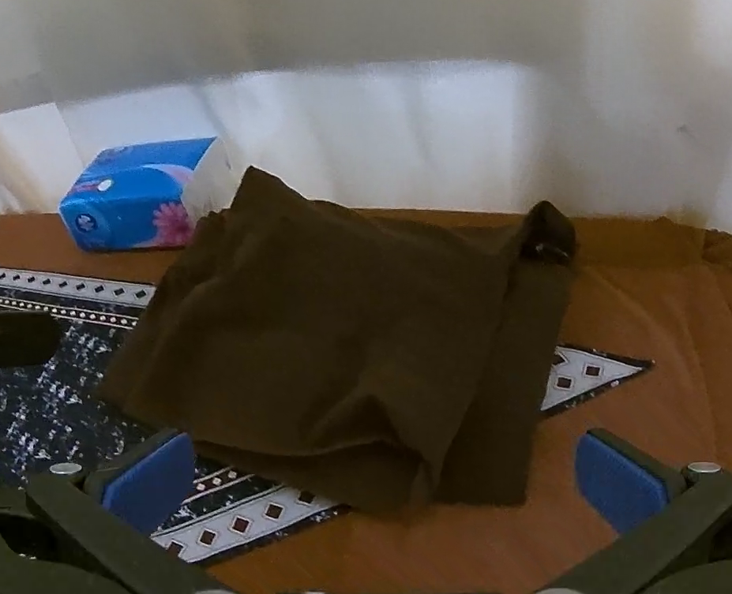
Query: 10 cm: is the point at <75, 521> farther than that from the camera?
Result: No.
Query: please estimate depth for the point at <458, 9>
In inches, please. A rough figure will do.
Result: About 14 in.
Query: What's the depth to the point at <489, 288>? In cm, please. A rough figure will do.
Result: About 37 cm.
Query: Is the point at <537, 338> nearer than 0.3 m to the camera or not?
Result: No.
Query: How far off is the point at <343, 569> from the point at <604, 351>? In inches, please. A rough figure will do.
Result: About 8 in.
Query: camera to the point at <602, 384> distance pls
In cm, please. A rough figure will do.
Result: About 34 cm.
